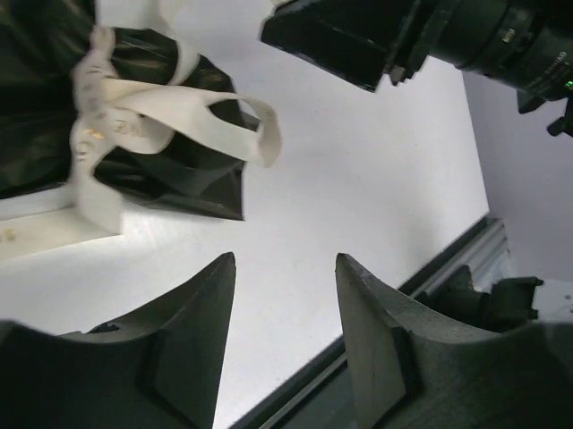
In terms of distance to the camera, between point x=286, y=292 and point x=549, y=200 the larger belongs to point x=549, y=200.
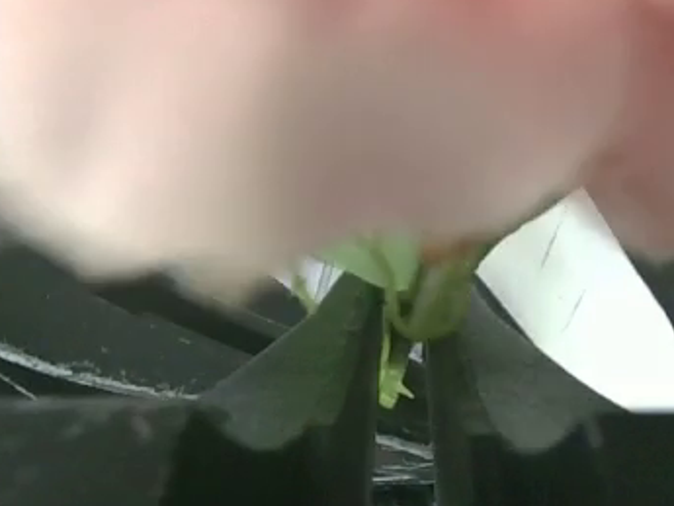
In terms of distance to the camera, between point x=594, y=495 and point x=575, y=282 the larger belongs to point x=575, y=282.
